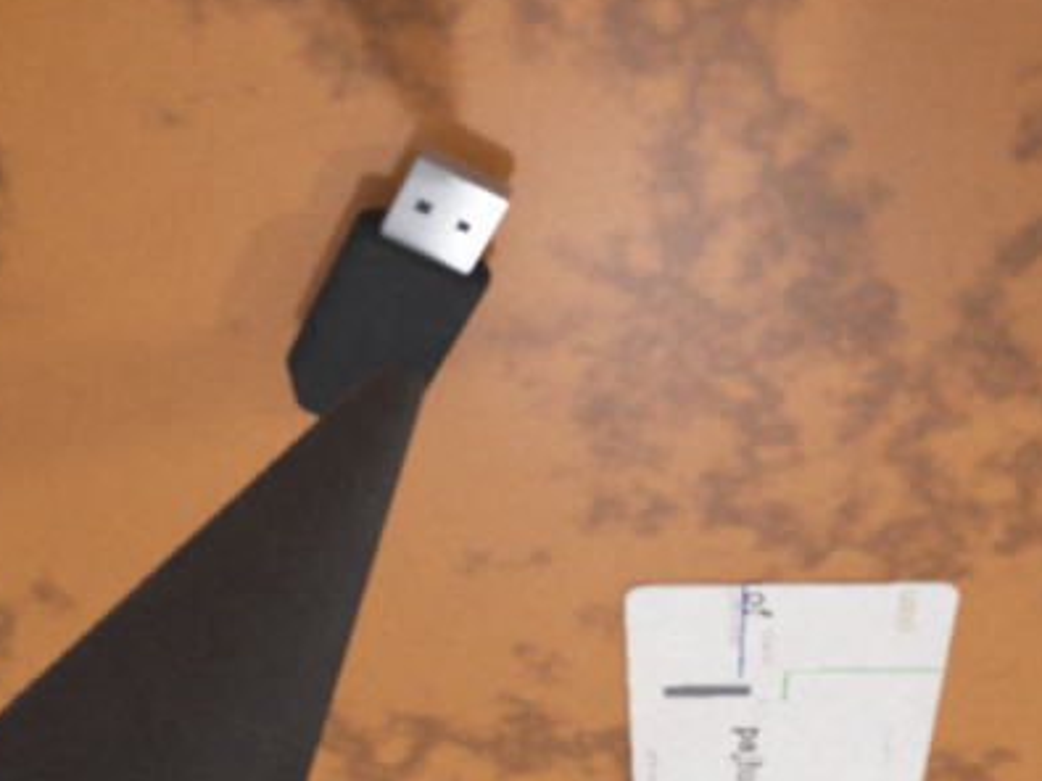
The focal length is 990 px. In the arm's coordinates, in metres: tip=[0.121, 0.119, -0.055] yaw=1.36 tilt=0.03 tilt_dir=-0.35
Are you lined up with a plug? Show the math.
Plug: at (399, 283)
Going straight down, the gripper lands at: (765, 239)
Offset right in the picture ≈ -0.046 m
Offset up in the picture ≈ -0.002 m
Picture right, in the arm's axes = (cos(yaw), sin(yaw)) = (cos(1.36), sin(1.36)) = (0.209, 0.978)
Picture up, in the arm's axes = (-sin(yaw), cos(yaw)) = (-0.978, 0.209)
Move = offset right × picture right + offset up × picture up = -0.046 × (0.209, 0.978) + (-0.002) × (-0.978, 0.209) = (-0.008, -0.045) m
Goal = tip + move = (0.121, 0.119) + (-0.008, -0.045) = (0.113, 0.074) m
Distance to move = √((-0.008)² + (-0.045)²) = 0.046 m
Lined up (within 0.02 m)? 0.046 ≥ 0.02, so no
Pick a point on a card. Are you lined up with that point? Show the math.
Card: at (782, 724)
Going straight down, the gripper lands at: (765, 239)
Offset right in the picture ≈ 0.008 m
Offset up in the picture ≈ -0.100 m
Picture right, in the arm's axes = (cos(yaw), sin(yaw)) = (cos(1.36), sin(1.36)) = (0.209, 0.978)
Picture up, in the arm's axes = (-sin(yaw), cos(yaw)) = (-0.978, 0.209)
Move = offset right × picture right + offset up × picture up = 0.008 × (0.209, 0.978) + (-0.100) × (-0.978, 0.209) = (0.099, -0.013) m
Goal = tip + move = (0.121, 0.119) + (0.099, -0.013) = (0.220, 0.106) m
Distance to move = √(0.099² + (-0.013)²) = 0.100 m
Lined up (within 0.02 m)? 0.100 ≥ 0.02, so no
